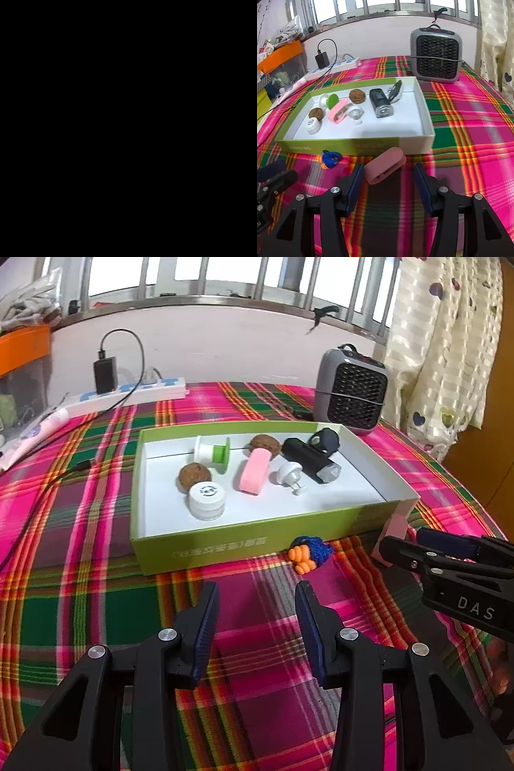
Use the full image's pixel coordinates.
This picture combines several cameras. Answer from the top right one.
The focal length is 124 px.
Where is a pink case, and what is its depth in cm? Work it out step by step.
Location: (385, 165)
Endpoints: (365, 178), (403, 152)
Apparent size = √((403 − 365)² + (178 − 152)²) = 46 px
Physical size ≈ 4.4 cm
Distance = focal length × physical size / apparent size = 124 × 4.4 / 46 = 11.9 cm
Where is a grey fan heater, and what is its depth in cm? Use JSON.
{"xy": [435, 54], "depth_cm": 20.5}
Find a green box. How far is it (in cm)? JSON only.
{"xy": [340, 145], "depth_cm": 13.6}
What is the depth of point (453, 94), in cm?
22.3
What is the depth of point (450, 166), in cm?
13.0
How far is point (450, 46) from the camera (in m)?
0.180
